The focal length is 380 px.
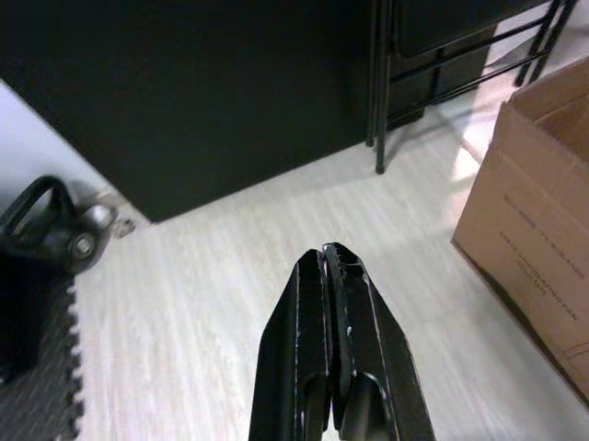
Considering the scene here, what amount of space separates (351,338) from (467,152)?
95.4cm

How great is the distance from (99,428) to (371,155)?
858mm

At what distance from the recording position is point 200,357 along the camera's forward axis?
0.79 meters

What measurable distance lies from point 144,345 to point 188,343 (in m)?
0.10

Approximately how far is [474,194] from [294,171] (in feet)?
1.54

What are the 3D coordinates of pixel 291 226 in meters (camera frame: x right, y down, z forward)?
(-0.018, 0.018, 0.899)

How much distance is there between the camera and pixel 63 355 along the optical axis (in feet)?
2.75

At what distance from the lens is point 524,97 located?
0.47 metres

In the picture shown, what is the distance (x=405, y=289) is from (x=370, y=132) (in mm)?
348

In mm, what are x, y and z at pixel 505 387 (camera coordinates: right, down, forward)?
(364, 297, 656)

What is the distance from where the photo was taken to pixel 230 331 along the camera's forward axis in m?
0.80

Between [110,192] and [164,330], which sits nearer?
[164,330]

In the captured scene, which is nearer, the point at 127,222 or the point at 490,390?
the point at 490,390

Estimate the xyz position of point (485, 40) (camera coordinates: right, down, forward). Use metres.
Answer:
(0.390, -0.372, 0.780)

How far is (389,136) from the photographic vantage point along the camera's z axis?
38.61 inches

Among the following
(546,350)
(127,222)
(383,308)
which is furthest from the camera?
(127,222)

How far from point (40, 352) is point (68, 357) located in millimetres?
74

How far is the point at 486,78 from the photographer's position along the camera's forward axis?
854 mm

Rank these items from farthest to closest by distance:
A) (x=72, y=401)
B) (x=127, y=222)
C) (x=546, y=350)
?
(x=127, y=222), (x=72, y=401), (x=546, y=350)

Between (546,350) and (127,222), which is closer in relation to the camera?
(546,350)

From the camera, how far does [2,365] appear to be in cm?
81.1

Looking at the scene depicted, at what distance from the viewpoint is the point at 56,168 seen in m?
0.85

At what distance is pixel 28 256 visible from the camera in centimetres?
82.1
